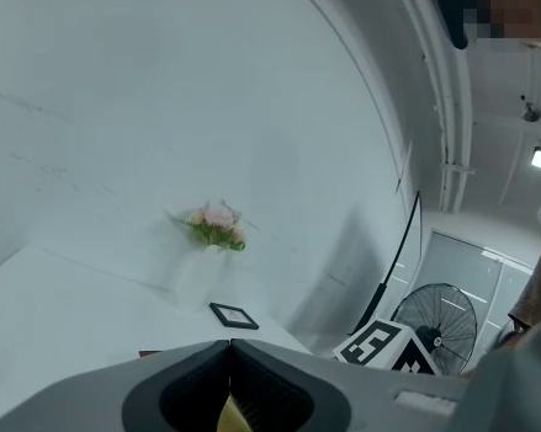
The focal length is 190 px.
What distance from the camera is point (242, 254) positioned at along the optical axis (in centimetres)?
64.2

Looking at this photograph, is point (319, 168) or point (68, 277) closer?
point (68, 277)

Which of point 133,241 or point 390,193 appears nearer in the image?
point 133,241

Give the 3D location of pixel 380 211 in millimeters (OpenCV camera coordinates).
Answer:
(898, -58, 1480)

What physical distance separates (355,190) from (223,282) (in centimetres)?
92.5

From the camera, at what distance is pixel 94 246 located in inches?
12.98

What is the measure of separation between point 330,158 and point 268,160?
395mm

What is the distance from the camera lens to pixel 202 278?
0.43 meters

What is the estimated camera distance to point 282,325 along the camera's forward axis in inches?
35.94

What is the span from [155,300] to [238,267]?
12.31 inches

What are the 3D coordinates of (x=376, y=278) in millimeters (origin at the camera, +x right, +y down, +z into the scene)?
(1173, 642, 1882)

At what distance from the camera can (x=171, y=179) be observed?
446 mm

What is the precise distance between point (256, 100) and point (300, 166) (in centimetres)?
30.0

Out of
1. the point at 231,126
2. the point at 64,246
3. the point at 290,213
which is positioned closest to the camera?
the point at 64,246

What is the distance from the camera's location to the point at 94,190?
1.052ft

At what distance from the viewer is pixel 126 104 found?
1.117ft

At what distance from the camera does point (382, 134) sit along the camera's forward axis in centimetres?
130.4

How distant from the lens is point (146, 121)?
0.38 metres

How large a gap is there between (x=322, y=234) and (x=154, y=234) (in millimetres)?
777

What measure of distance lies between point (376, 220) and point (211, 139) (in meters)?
1.41

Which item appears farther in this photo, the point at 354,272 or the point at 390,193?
the point at 390,193

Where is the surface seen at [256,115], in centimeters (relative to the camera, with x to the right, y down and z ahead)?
(-3.5, -33.5, 59.1)

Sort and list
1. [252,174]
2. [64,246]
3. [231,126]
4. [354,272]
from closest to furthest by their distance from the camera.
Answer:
1. [64,246]
2. [231,126]
3. [252,174]
4. [354,272]
